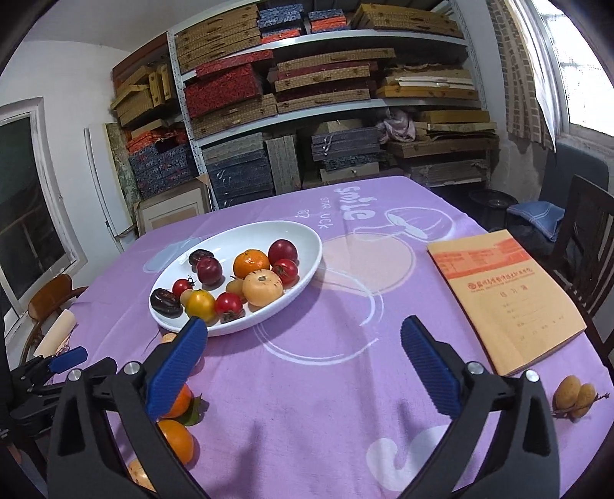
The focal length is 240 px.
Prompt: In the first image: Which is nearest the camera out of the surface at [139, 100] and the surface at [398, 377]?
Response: The surface at [398, 377]

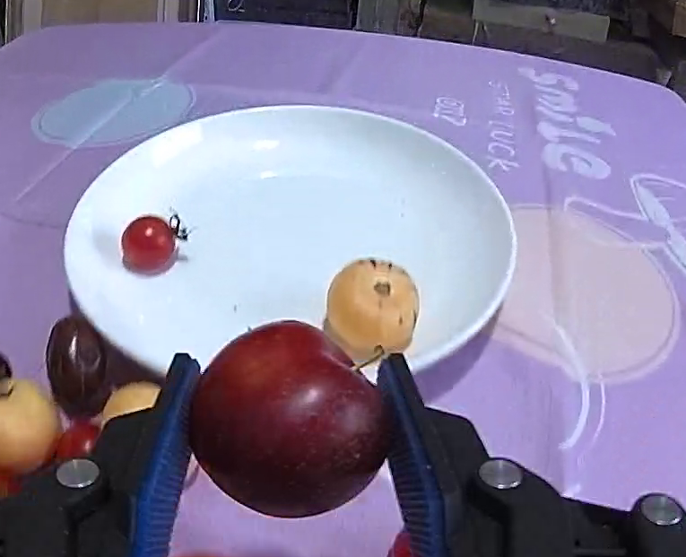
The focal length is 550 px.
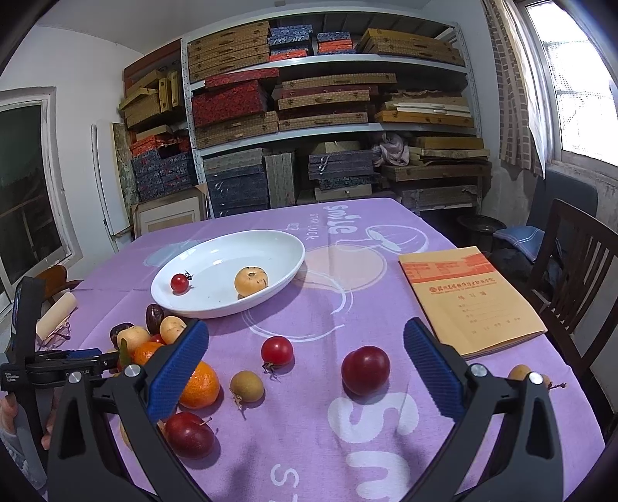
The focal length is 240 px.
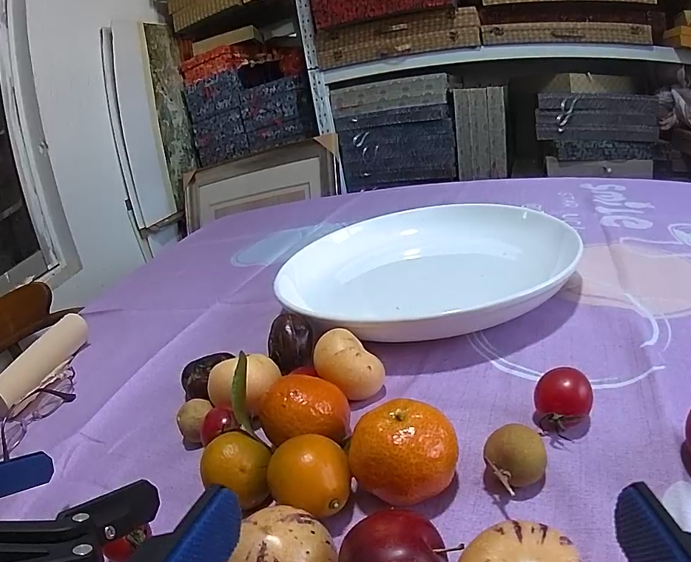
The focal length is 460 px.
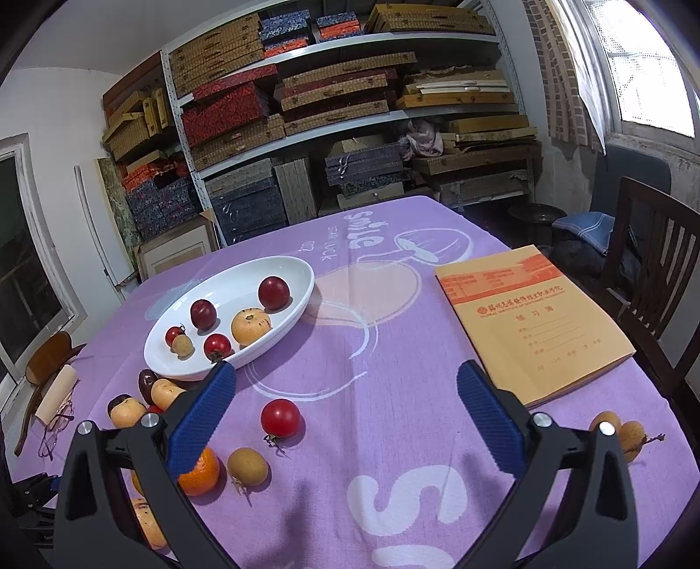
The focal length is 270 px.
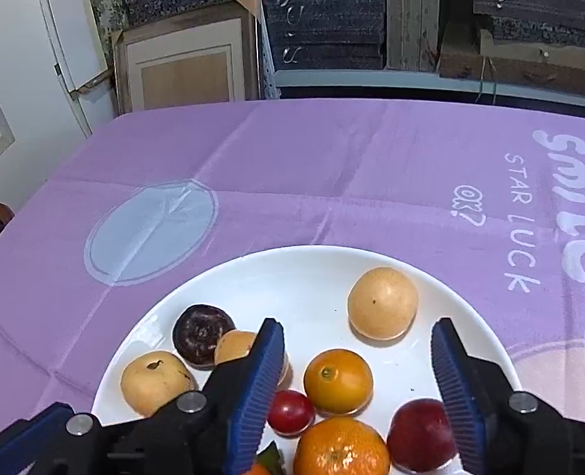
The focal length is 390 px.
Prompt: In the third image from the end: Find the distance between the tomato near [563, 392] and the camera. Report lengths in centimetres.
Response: Approximately 19.4 centimetres

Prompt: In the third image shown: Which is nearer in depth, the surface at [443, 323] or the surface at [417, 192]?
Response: The surface at [443, 323]

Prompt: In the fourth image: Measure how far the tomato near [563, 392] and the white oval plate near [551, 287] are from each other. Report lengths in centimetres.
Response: Approximately 9.9 centimetres

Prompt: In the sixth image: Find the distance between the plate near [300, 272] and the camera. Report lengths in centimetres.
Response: Approximately 27.2 centimetres

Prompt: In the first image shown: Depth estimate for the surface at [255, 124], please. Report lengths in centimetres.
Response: Approximately 119.0 centimetres

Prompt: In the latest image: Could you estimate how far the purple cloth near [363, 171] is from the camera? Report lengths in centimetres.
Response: Approximately 39.2 centimetres

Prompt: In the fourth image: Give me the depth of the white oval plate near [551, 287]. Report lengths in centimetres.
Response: Approximately 27.4 centimetres

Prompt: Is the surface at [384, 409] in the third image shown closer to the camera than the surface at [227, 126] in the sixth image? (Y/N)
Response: Y

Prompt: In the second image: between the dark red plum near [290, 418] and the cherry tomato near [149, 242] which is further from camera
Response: The cherry tomato

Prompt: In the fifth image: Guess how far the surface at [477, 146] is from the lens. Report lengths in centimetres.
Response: Approximately 111.7 centimetres

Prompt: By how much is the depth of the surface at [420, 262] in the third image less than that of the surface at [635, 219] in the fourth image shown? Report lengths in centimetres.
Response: 13.0 centimetres

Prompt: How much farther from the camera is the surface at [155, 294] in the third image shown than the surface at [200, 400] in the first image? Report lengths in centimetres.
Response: 12.6 centimetres

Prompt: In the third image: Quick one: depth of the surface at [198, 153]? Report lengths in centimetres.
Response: Approximately 132.0 centimetres

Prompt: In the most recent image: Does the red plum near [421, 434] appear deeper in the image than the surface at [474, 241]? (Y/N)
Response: N

